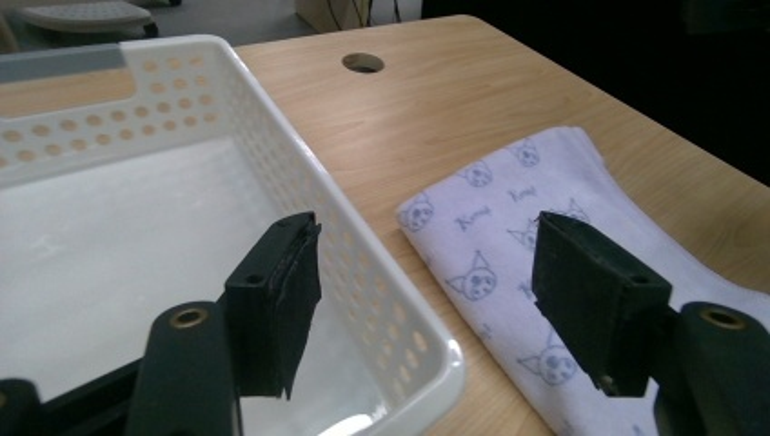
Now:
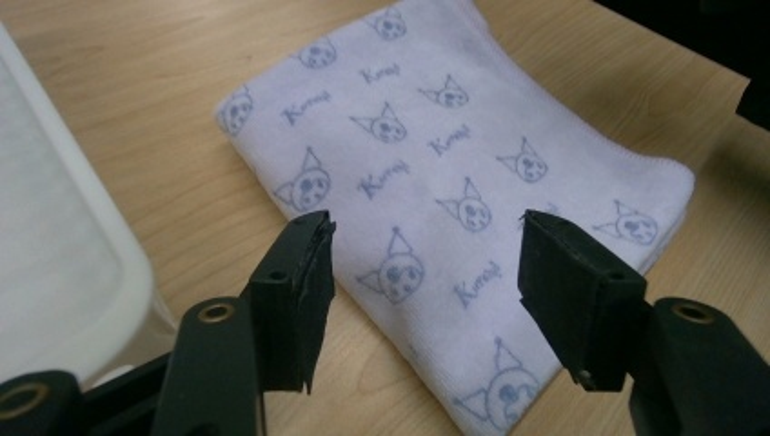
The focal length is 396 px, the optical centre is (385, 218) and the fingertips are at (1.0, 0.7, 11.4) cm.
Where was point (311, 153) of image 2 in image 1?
[480, 255]
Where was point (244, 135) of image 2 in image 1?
[424, 233]
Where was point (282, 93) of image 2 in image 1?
[455, 204]
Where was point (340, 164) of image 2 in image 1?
[503, 267]
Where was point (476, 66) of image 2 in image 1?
[593, 192]
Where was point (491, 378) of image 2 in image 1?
out of view
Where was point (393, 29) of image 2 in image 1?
[530, 158]
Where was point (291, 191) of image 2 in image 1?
[463, 283]
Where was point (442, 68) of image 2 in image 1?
[567, 192]
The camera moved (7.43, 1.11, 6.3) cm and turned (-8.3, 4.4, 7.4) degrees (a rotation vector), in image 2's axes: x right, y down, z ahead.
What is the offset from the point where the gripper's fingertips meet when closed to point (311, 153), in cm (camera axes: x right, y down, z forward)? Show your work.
Same point in image 1: (480, 255)
Lens distortion: small
Corrected for the turn = (480, 255) rotated by (8.3, -4.4, -7.4) degrees = (449, 187)
Parallax in x = 449 - 311 = 138 px
Pixels from centre = 449 - 385 = 64 px
Depth = (focal length * move right - pixels from centre * move ahead) / parallax = (396 * 7.43 - 64 * 6.3) / 138 = (2942.28 - 403.2) / 138 = 2539.08 / 138 = 18.4 cm
Right of the camera = (x - centre x) * depth / focal length = (311 - 385) * 18.4 / 396 = -3.4 cm
Down from the camera = (y - centre y) * depth / focal length = (153 - 218) * 18.4 / 396 = -3.0 cm
From the fingertips = (right, down, depth) - fingertips = (-3.4, -3.0, 18.4) - (1.0, 0.7, 11.4) = (-4.4, -3.7, 7.0) cm
Between the fingers? no
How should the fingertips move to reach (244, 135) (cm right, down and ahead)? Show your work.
Same point in image 1: (424, 233)
Lens distortion: small
Corrected for the turn = (424, 233) rotated by (8.3, -4.4, -7.4) degrees = (392, 172)
Parallax in x = 392 - 244 = 148 px
Pixels from centre = 392 - 385 = 7 px
Depth = (focal length * move right - pixels from centre * move ahead) / parallax = (396 * 7.43 - 7 * 6.3) / 148 = (2942.28 - 44.1) / 148 = 2898.18 / 148 = 19.6 cm
Right of the camera = (x - centre x) * depth / focal length = (244 - 385) * 19.6 / 396 = -7.0 cm
Down from the camera = (y - centre y) * depth / focal length = (135 - 218) * 19.6 / 396 = -4.1 cm
From the fingertips = (right, down, depth) - fingertips = (-7.0, -4.1, 19.6) - (1.0, 0.7, 11.4) = (-8.0, -4.8, 8.2) cm
Between the fingers? no
